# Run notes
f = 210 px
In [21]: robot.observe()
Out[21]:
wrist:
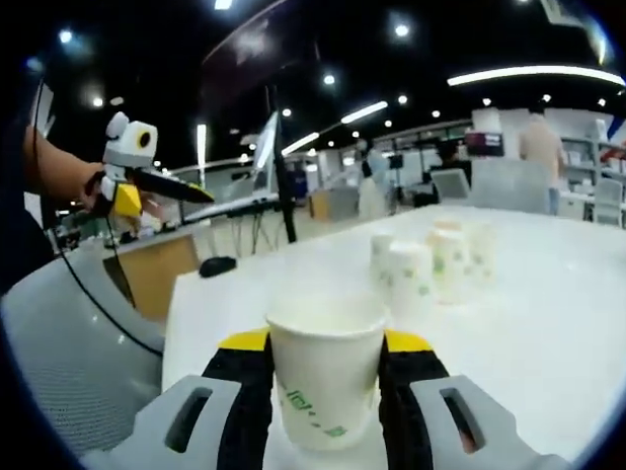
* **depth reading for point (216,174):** 5.89m
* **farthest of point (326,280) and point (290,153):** point (290,153)
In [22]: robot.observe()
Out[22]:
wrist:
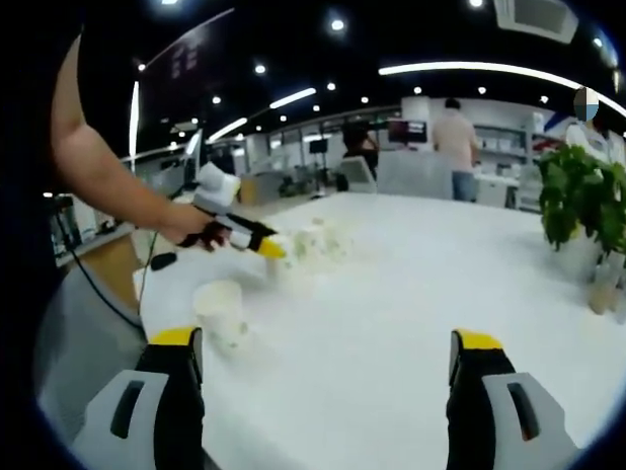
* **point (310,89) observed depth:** 3.76m
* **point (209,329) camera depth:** 0.21m
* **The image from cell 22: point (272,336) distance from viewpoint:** 0.27m
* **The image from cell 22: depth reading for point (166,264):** 0.53m
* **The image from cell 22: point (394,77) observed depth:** 3.40m
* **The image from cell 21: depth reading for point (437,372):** 0.06m
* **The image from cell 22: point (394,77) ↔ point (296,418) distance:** 5.09m
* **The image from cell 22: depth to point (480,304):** 0.25m
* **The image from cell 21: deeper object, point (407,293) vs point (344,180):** point (344,180)
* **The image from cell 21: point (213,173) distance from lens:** 5.84m
